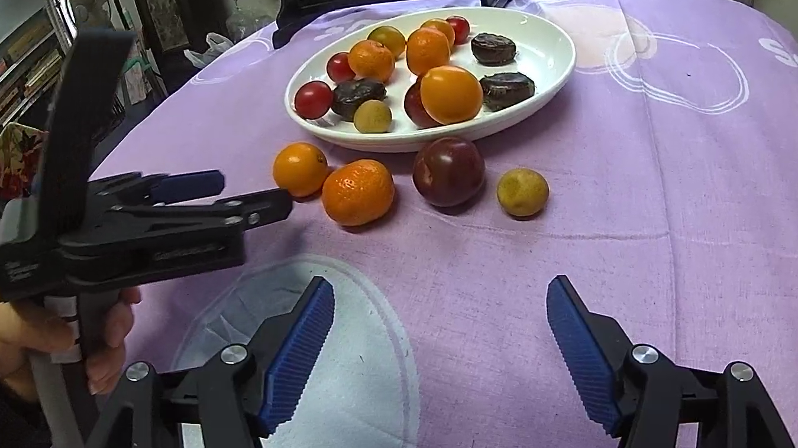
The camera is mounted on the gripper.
Prompt: Which one is physically more compact, the dark plum at column 448, row 172 or the small yellowish fruit at column 522, row 192?
Response: The small yellowish fruit.

Prompt: To get the mandarin at column 358, row 192 over to the white plate at column 552, row 45, would it have to go right or left in the image?
Response: Right.

Prompt: Does the mandarin at column 358, row 192 appear to the left or to the right of the small yellowish fruit at column 522, row 192 in the frame?
Response: Left.

Prompt: To get to the small yellowish fruit at column 522, row 192, what vertical direction in the photo does the white plate at column 552, row 45 need to move in?
Response: Down.

Prompt: With the camera as the reference point, is the white plate at column 552, row 45 farther or closer than the small yellowish fruit at column 522, row 192?
Response: Farther.

